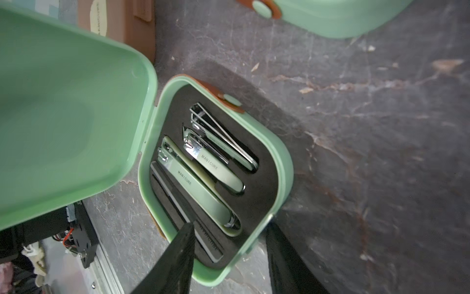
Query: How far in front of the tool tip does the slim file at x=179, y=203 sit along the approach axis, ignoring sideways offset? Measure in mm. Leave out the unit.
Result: 32
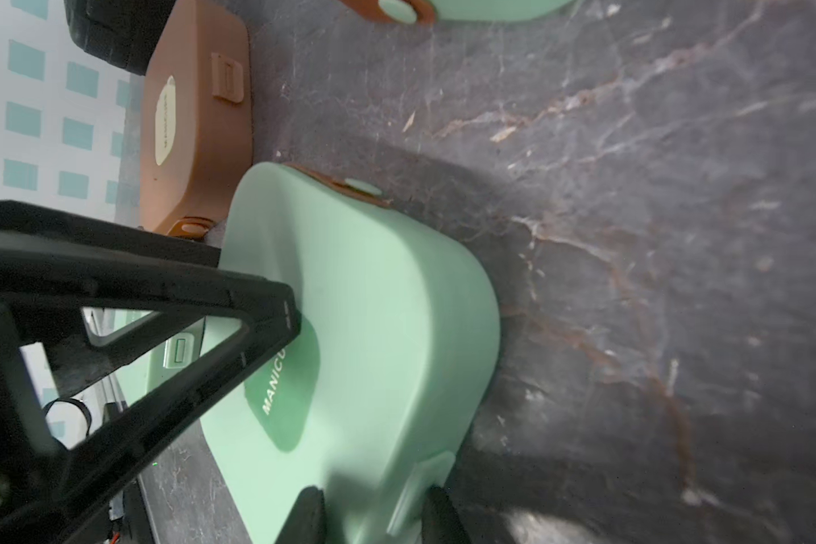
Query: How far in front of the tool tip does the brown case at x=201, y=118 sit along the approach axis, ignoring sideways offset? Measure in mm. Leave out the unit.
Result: 136
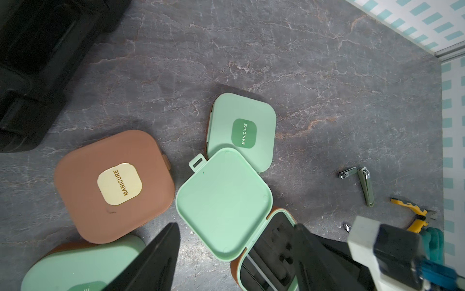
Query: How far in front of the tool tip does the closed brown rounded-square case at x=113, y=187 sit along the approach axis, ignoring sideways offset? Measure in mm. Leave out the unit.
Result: 83
